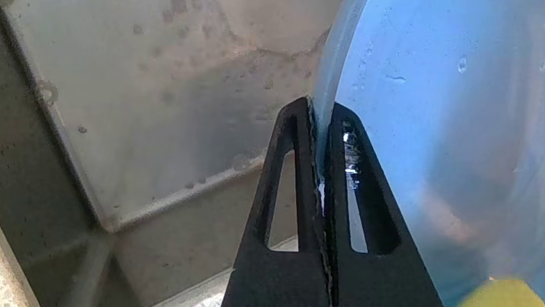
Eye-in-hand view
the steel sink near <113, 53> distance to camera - 0.453 meters
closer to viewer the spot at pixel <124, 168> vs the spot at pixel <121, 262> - the spot at pixel <121, 262>
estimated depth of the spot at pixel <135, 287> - 0.323 meters
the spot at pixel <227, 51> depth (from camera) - 0.489 meters
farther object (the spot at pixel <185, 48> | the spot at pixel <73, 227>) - the spot at pixel <185, 48>
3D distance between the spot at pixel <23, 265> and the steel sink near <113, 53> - 0.249 meters
